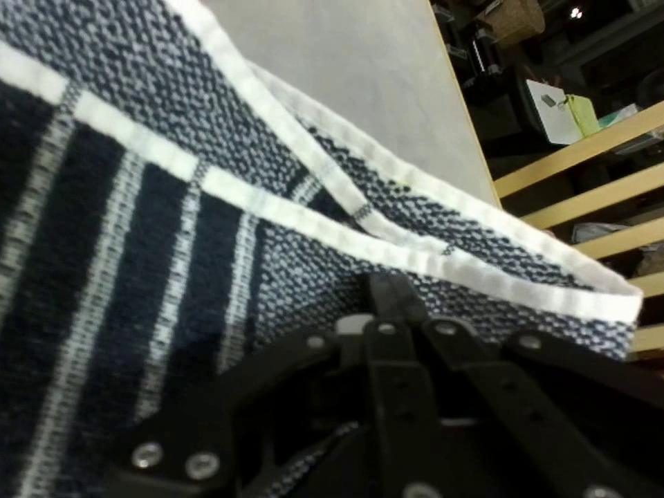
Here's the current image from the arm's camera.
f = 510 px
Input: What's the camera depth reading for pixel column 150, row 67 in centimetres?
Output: 14.9 cm
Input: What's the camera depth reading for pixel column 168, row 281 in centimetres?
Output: 14.3 cm
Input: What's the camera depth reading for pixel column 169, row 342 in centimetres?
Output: 13.8 cm
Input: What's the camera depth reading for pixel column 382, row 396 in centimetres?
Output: 9.4 cm
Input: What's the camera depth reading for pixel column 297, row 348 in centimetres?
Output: 11.7 cm
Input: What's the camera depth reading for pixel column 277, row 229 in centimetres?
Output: 17.0 cm
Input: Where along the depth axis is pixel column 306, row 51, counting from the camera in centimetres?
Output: 26.7 cm
